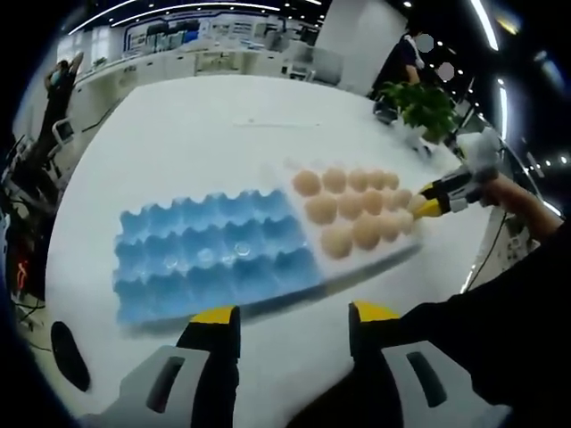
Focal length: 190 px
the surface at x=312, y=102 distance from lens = 0.667m
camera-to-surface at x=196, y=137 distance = 0.354m
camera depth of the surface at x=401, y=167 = 0.523m
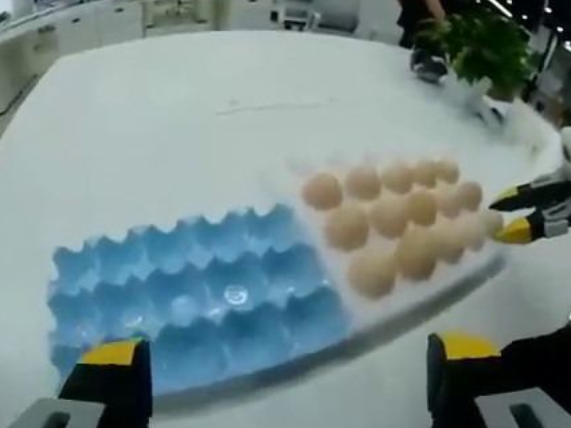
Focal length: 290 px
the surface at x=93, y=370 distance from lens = 0.067m
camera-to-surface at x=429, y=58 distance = 0.797m
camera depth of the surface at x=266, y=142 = 0.407m
